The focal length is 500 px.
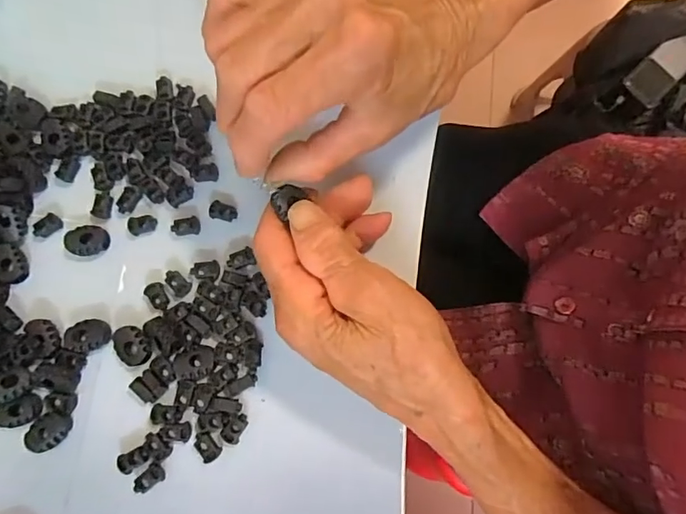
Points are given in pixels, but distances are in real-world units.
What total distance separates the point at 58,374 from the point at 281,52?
20.1 centimetres

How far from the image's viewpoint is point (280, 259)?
0.22 meters

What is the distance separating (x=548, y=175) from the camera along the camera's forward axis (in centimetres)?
40.1

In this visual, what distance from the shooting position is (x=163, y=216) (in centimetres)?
28.3

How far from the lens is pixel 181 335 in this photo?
265 mm

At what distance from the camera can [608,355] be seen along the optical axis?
1.033 feet

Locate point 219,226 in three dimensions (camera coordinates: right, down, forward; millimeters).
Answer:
(-70, -17, 283)

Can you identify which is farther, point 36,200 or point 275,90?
point 36,200

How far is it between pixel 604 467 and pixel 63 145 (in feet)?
1.20

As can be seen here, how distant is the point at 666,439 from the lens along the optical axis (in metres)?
0.23

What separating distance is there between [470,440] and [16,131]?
0.29 metres

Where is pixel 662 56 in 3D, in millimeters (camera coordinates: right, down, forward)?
(440, -277, 688)

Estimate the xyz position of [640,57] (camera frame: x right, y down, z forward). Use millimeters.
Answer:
(412, -276, 693)

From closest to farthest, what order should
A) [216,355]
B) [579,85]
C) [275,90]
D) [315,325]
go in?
[275,90] → [315,325] → [216,355] → [579,85]

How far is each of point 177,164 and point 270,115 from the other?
0.12m

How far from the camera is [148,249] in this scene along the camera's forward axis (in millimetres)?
281

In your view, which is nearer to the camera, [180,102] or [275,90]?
[275,90]

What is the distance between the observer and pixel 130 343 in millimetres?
264

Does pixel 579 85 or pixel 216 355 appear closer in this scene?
pixel 216 355

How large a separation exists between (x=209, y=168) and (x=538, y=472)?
0.23m

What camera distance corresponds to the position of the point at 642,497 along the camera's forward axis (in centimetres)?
28.0

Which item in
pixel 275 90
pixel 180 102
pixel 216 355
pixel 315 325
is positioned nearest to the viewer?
pixel 275 90

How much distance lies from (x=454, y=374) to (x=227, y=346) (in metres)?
0.12
